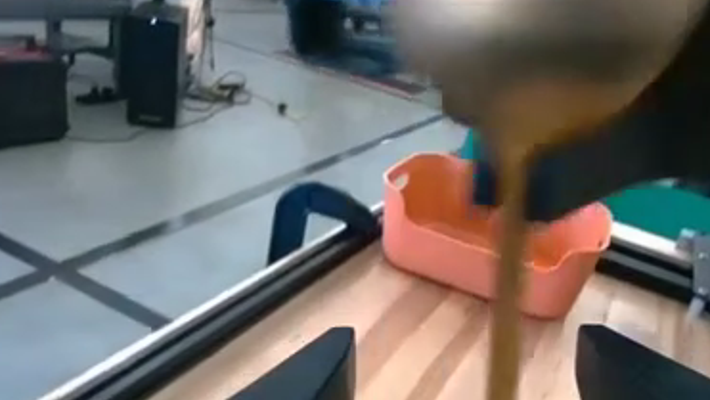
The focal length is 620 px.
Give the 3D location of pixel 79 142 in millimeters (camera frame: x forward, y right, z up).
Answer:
(3182, -1331, 272)

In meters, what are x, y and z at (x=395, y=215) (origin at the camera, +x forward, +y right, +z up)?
(0.556, 0.037, -0.014)

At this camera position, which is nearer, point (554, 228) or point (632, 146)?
point (632, 146)

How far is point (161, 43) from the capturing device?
11.451ft

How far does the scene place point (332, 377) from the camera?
3.24 inches

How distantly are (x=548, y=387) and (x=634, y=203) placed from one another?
45.91 inches

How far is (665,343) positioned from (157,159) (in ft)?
9.586

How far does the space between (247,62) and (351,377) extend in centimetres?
528.6

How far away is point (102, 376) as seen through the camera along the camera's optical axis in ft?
1.191

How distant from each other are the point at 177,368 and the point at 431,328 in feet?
0.652

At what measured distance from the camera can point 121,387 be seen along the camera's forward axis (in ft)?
1.171

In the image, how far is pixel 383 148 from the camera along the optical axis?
12.947ft

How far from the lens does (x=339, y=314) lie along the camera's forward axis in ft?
1.602

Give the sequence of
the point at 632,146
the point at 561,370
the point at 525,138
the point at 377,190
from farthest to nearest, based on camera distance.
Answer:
the point at 377,190, the point at 561,370, the point at 632,146, the point at 525,138

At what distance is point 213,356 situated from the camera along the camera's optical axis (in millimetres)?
416

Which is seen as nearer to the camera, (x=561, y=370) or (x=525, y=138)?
(x=525, y=138)

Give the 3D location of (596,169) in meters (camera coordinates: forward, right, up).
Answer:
(0.109, 0.044, 0.006)

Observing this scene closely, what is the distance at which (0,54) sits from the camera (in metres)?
2.864

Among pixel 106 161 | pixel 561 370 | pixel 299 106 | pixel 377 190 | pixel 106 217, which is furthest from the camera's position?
pixel 299 106

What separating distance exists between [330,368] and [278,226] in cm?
53.8

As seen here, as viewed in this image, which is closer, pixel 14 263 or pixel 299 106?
pixel 14 263

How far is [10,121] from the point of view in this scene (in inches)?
115.76
